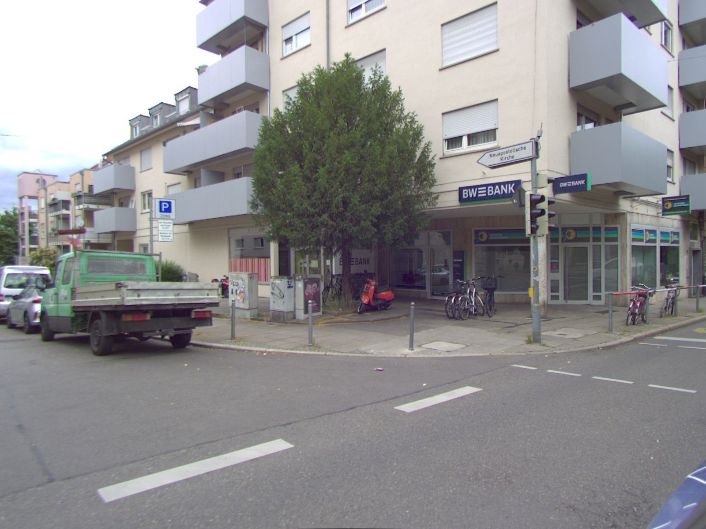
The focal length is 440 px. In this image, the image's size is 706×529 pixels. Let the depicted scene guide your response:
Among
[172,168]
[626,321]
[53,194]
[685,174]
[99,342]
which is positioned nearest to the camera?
[99,342]

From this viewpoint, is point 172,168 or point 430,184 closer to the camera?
point 430,184

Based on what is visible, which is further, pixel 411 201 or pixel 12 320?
pixel 12 320

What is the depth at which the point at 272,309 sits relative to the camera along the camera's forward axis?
12.9 meters

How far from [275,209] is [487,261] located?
8.74 meters

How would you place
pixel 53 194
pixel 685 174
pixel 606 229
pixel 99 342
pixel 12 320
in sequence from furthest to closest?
pixel 53 194
pixel 685 174
pixel 606 229
pixel 12 320
pixel 99 342

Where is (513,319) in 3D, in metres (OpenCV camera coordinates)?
(4.46, 1.48, 12.17)

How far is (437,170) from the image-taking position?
14.7 meters

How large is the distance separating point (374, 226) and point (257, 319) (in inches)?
176

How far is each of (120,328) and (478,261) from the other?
1324 cm

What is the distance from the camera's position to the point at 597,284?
53.4ft

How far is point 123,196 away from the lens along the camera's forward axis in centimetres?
3320

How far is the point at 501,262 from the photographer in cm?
1719

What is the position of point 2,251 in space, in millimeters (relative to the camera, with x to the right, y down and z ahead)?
(-50038, -1834, 62196)

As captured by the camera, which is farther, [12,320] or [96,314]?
[12,320]

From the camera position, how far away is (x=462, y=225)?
17458mm

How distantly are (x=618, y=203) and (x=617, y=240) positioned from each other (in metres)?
1.55

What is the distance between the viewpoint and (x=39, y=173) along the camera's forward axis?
4837cm

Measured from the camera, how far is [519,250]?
17.1 m

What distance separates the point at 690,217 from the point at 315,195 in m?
20.4

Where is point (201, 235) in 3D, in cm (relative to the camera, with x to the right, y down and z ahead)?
(-877, -164, 2534)

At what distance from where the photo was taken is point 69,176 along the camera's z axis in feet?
128

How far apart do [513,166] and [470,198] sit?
61.2 inches
